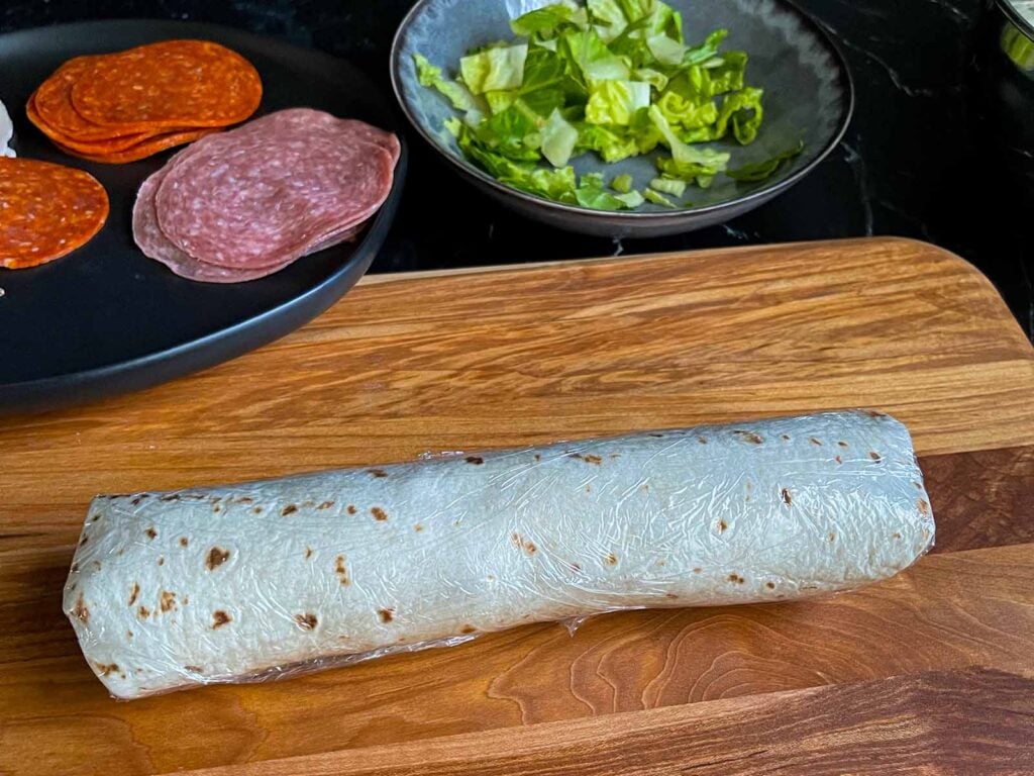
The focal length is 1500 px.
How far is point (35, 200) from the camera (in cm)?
54.4
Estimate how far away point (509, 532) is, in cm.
44.9
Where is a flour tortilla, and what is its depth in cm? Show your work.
Position in the image: (486, 549)
Edges: (65, 604), (920, 486)
Size in pixels = sqrt((920 - 65)^2 + (604 - 486)^2) = 863 px
Physical size ≈ 26.0 cm
Distance from the camera = focal length * physical size / size in pixels = 1500 * 26.0 / 863 = 45.2 cm
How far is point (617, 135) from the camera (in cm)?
60.8
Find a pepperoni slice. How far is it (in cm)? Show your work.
Position in the image: (169, 86)
Edges: (72, 92), (260, 82)
Size in pixels = sqrt((260 - 72)^2 + (92 - 82)^2) = 188 px
Physical size ≈ 7.4 cm
Distance from the camera = focal length * physical size / size in pixels = 1500 * 7.4 / 188 = 59.0 cm
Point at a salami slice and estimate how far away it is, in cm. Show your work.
Position in the image: (273, 189)
Edges: (160, 220), (391, 157)
Size in pixels = sqrt((391 - 160)^2 + (220 - 157)^2) = 239 px
Physical size ≈ 8.9 cm
Distance from the camera = focal length * physical size / size in pixels = 1500 * 8.9 / 239 = 55.9 cm
